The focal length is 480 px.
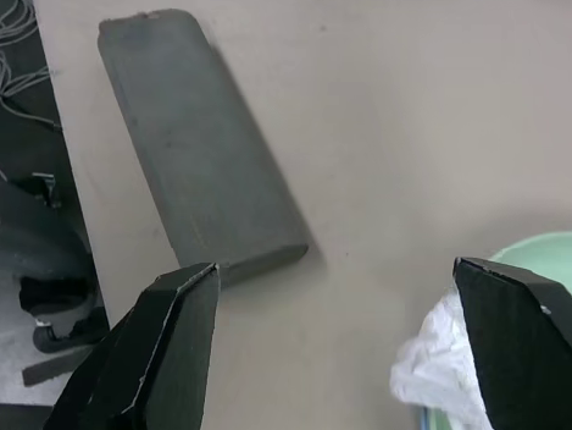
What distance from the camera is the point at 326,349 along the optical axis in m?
0.22

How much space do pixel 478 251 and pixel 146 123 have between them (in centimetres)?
18.7

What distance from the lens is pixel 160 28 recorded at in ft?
0.89

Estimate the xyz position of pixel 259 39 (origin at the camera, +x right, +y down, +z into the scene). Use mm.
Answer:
(-17, -111, 308)

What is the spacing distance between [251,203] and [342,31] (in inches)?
6.27

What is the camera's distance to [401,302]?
241 millimetres

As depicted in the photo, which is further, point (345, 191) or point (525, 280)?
point (345, 191)

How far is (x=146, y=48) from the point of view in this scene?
264 millimetres

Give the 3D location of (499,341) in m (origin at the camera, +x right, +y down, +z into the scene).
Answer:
(0.038, 0.022, 0.084)

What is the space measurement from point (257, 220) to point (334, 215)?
5.1 centimetres

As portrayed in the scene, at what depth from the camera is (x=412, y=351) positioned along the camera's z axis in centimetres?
18.3

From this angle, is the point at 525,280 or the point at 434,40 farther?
the point at 434,40

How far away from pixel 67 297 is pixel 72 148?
45.2 centimetres

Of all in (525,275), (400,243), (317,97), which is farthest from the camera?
(317,97)

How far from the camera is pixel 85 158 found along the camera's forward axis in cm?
25.3

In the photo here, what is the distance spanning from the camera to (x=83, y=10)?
0.30 metres

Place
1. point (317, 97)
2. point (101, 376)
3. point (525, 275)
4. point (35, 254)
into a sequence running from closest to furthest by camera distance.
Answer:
point (101, 376) → point (525, 275) → point (317, 97) → point (35, 254)

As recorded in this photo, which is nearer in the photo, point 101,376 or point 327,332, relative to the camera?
point 101,376

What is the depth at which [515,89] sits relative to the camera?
12.78 inches

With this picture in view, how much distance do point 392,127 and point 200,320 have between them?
0.758 feet

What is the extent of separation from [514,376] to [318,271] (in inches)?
6.48

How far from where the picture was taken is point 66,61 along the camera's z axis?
280 mm

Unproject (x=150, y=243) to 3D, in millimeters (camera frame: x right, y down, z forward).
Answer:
(-67, 14, 237)
